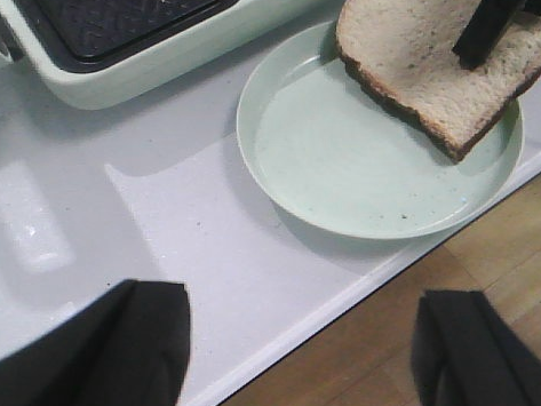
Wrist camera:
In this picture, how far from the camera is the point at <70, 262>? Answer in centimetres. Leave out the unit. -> 35.0
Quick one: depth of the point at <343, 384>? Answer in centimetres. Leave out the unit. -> 103.9
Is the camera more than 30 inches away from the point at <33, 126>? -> no
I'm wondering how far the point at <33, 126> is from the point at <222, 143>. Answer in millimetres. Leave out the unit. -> 136
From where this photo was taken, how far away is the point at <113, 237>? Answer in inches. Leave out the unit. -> 14.0
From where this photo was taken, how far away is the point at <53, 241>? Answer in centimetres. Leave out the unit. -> 35.9
